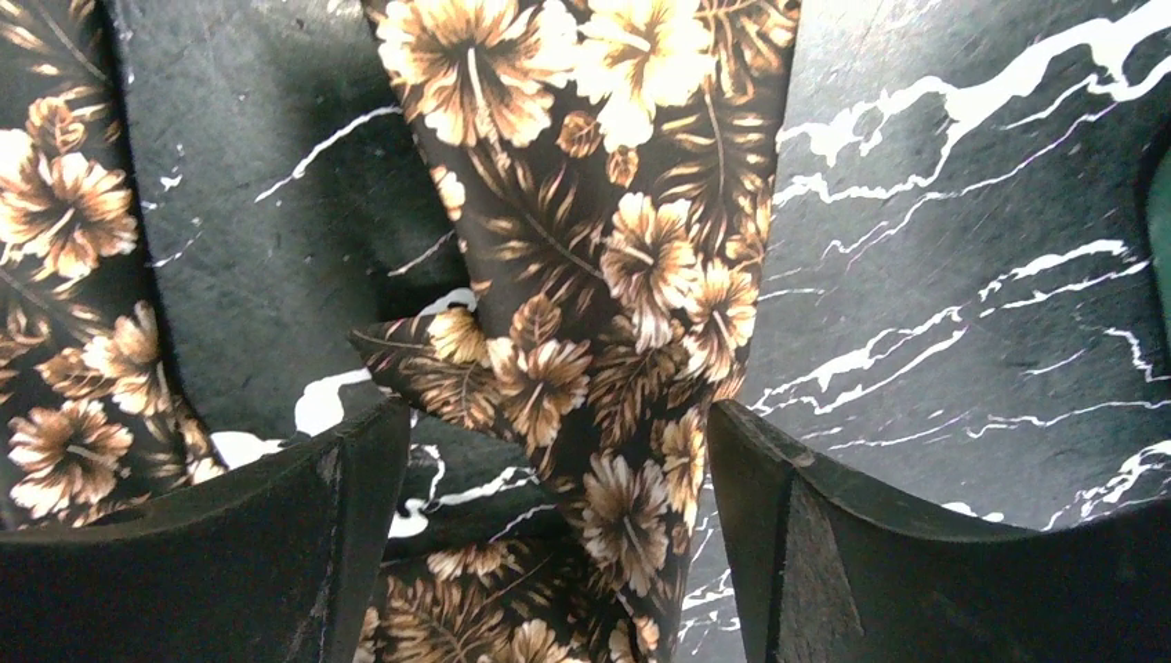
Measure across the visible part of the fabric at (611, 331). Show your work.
True size ≈ 8.5 cm
Edge pixels: (394, 321), (750, 338)
Size in the image = sqrt((750 - 394)^2 + (338 - 321)^2) = 356 px
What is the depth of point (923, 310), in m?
0.154
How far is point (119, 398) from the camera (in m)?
0.132
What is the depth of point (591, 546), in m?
0.121
